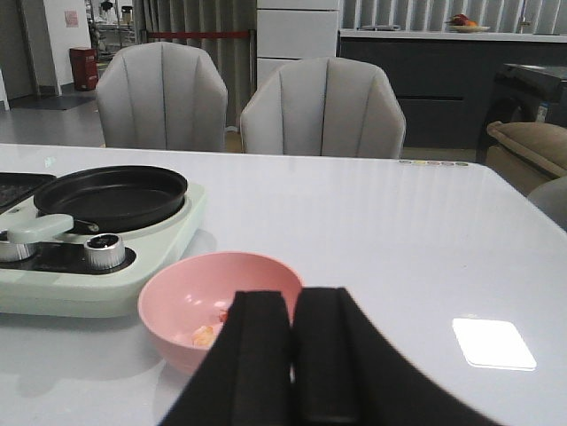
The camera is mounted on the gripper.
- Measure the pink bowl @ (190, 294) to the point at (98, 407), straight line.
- around 11.1 centimetres
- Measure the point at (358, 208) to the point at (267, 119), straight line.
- around 71.2 centimetres
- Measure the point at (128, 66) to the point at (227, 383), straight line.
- around 181.9 centimetres
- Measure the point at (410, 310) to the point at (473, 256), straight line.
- around 15.2 centimetres
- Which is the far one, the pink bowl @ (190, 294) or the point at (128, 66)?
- the point at (128, 66)
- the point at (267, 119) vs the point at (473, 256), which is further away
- the point at (267, 119)
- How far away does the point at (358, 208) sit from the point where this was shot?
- around 66.8 centimetres
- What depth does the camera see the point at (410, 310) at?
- around 43.6 centimetres
